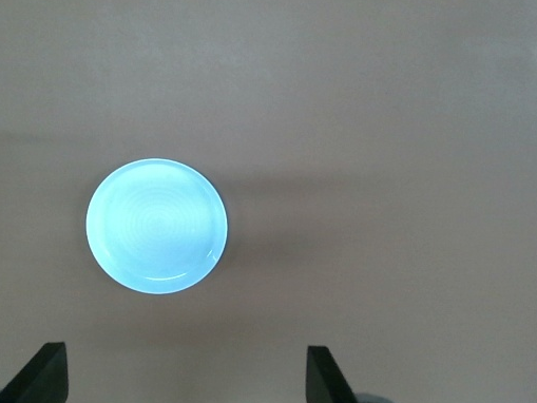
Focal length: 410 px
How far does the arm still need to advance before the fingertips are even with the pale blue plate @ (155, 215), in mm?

391mm

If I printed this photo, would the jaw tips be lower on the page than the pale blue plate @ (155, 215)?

yes

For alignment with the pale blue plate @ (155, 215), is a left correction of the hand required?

yes

